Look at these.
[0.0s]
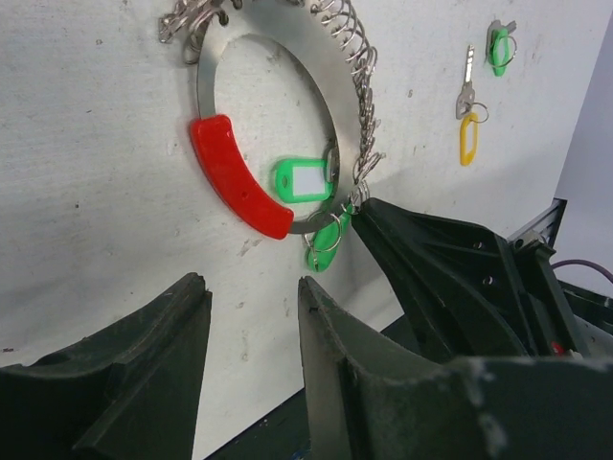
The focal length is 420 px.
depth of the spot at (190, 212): 17.4 cm
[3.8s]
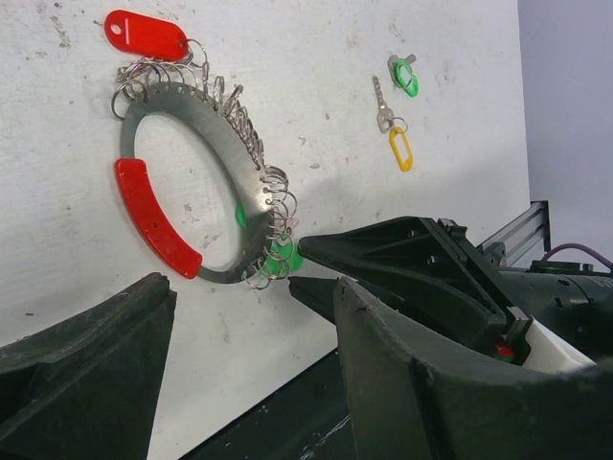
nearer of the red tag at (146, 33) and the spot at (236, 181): The red tag at (146, 33)
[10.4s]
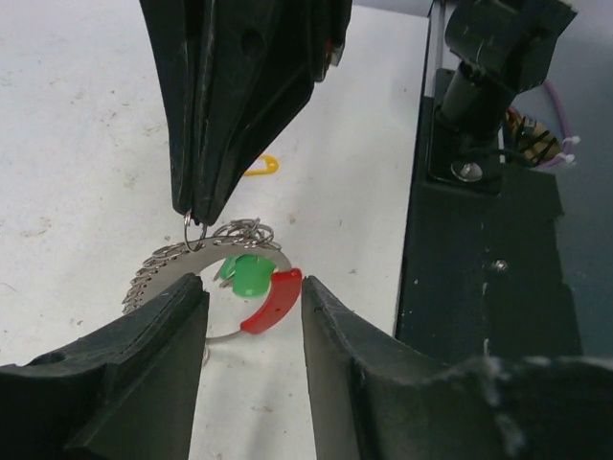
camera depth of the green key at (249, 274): 19.6 cm
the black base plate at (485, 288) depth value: 34.7 cm
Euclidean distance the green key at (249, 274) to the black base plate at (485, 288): 22.9 cm
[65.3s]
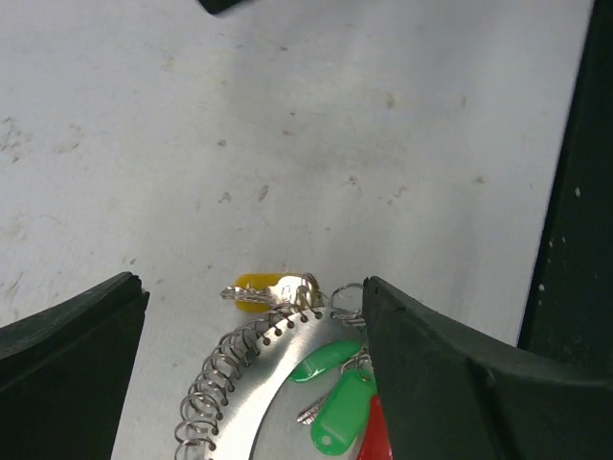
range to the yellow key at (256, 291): 24.1 cm
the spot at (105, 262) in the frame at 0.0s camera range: 15.1 cm
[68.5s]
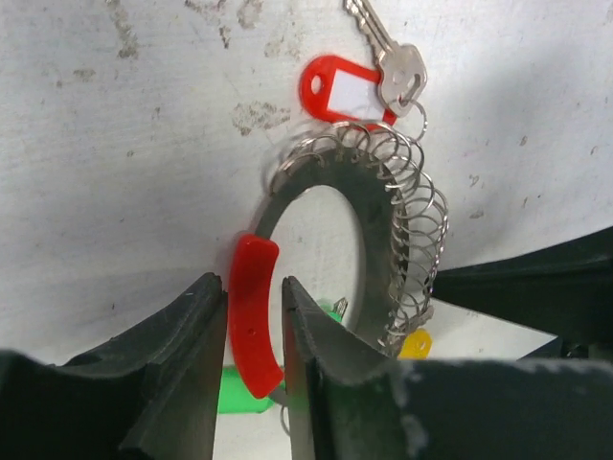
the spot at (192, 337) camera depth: 8.8 cm
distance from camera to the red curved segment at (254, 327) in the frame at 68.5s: 16.9 cm
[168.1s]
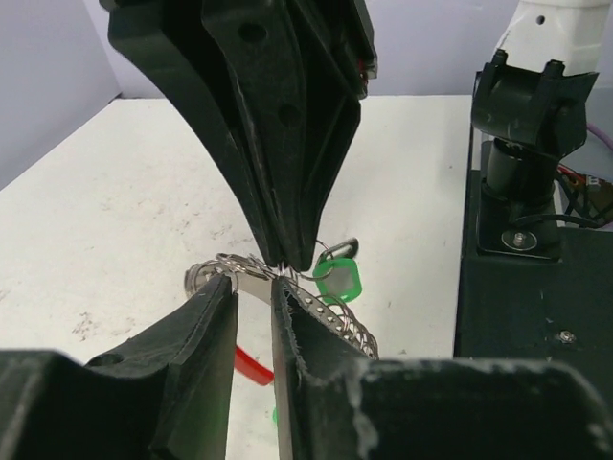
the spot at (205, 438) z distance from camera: 8.8 cm
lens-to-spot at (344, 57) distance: 15.0 cm
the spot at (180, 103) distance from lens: 14.0 cm
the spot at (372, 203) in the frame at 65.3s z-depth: 24.9 cm
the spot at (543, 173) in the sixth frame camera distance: 42.7 cm
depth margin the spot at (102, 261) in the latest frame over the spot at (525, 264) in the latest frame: 7.4 cm
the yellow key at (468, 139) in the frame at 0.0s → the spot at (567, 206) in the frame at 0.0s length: 46.9 cm
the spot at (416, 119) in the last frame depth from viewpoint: 63.0 cm
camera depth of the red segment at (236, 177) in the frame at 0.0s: 18.0 cm
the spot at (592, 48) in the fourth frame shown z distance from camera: 26.2 cm
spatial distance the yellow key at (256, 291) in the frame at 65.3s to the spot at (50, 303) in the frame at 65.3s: 13.5 cm
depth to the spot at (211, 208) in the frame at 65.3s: 25.6 cm
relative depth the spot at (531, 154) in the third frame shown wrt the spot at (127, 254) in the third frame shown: 13.7 cm
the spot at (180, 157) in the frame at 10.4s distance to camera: 15.9 cm
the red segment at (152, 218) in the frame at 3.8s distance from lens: 23.1 cm
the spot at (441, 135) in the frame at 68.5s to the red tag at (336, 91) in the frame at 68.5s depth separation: 4.1 cm
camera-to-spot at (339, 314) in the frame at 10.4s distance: 10.4 cm
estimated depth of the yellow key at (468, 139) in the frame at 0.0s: 36.7 cm
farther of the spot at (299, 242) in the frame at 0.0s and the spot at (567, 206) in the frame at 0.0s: The spot at (567, 206) in the frame at 0.0s
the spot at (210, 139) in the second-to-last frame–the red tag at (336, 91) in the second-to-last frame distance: 5.1 cm
